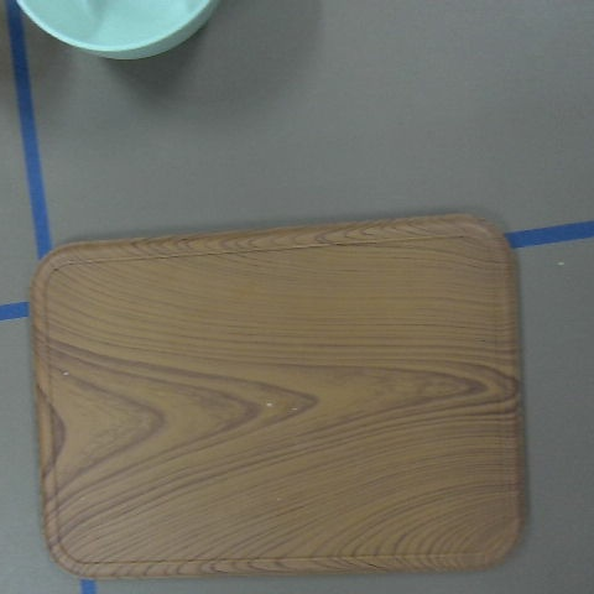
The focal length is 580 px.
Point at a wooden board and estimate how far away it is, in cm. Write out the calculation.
Position in the image: (281, 401)
Endpoints: (38, 413), (518, 389)
Apparent size = √((518 - 38)² + (413 - 389)²) = 481 px
Actual size ≈ 29.7 cm
Distance from the camera = focal length · actual size / apparent size = 580 · 29.7 / 481 = 35.8 cm
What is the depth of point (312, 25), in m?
0.365
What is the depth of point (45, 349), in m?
0.367
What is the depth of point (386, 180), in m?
0.360
